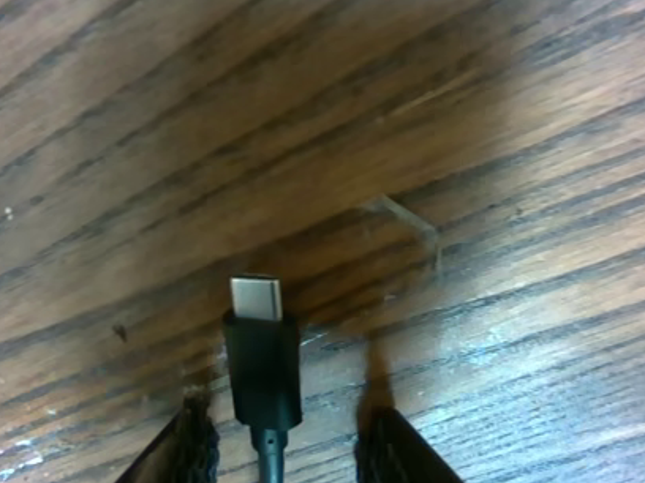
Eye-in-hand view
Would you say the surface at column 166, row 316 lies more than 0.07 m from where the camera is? yes
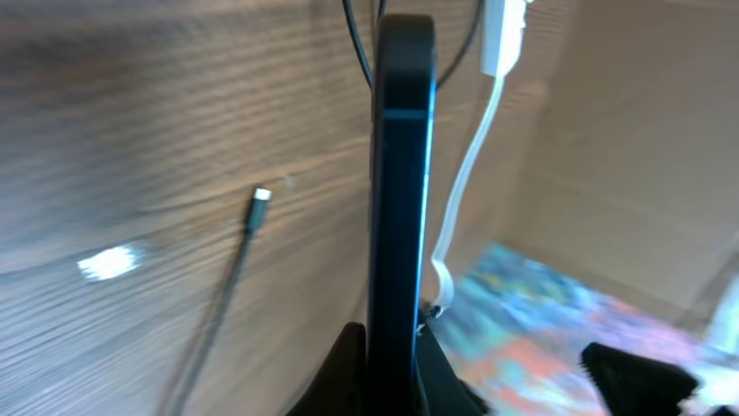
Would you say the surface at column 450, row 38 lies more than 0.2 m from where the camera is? yes
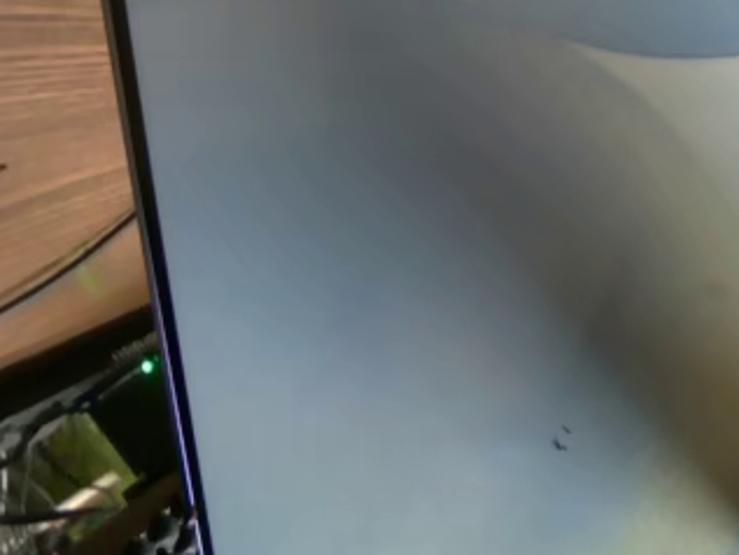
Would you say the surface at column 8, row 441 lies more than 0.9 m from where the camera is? no
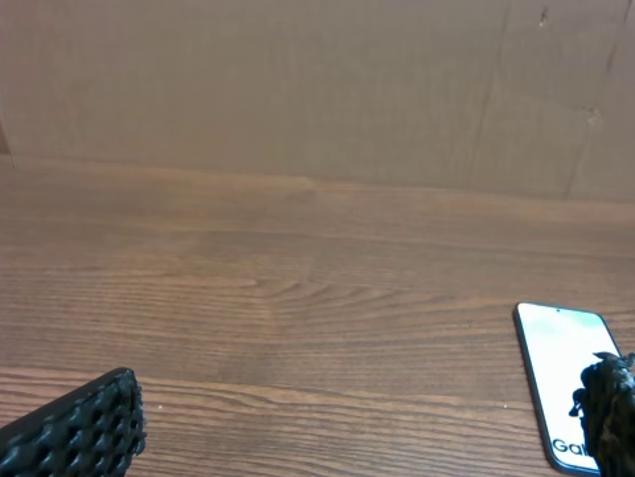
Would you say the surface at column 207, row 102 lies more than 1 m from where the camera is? no
